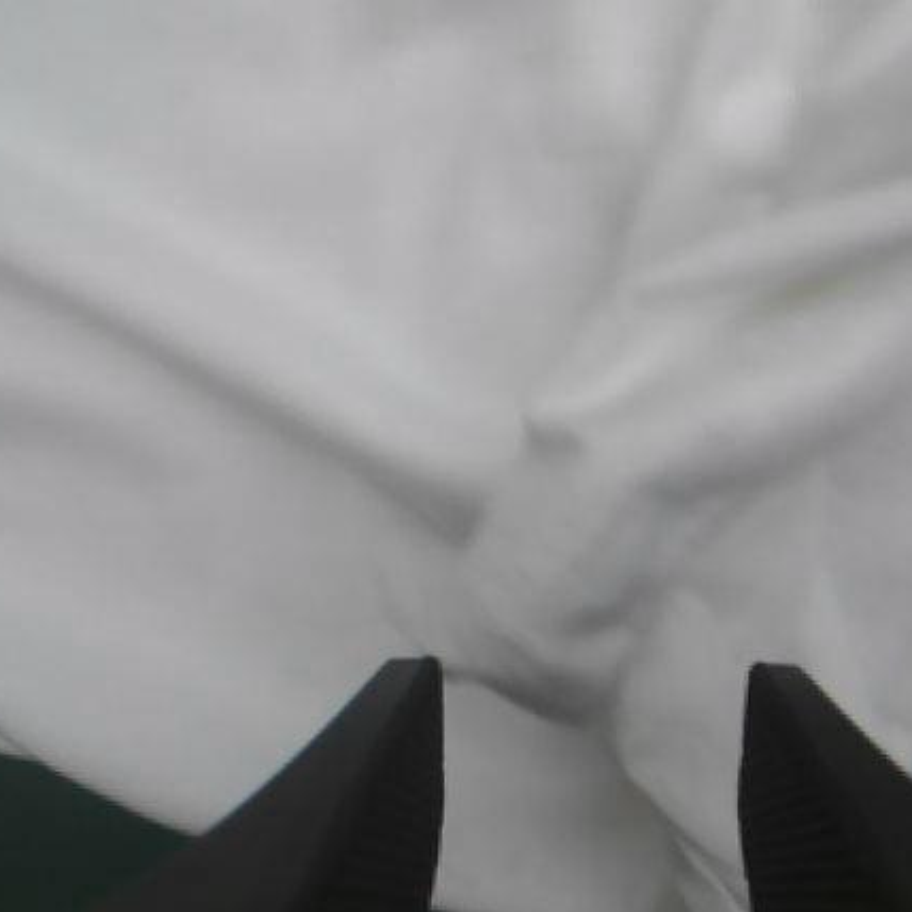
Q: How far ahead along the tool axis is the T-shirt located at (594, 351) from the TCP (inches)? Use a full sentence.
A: The forward distance from the fingertips along the gripper's axis to the T-shirt located at (594, 351) is 2.8 in.
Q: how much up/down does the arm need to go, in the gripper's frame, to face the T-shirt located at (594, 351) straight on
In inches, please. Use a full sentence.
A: In the wrist view, the vertical jog that puts the tool tip in line with the T-shirt located at (594, 351) is 1.1 in up.
